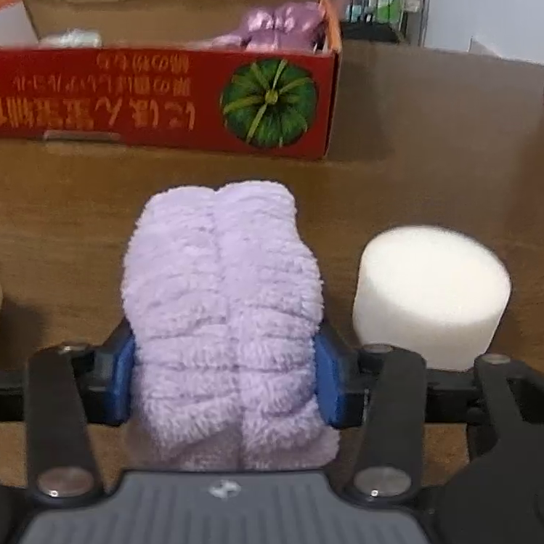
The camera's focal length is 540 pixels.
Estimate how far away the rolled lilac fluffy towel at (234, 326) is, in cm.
12.7
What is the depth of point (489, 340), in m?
0.186
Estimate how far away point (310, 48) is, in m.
0.355
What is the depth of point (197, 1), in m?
0.516
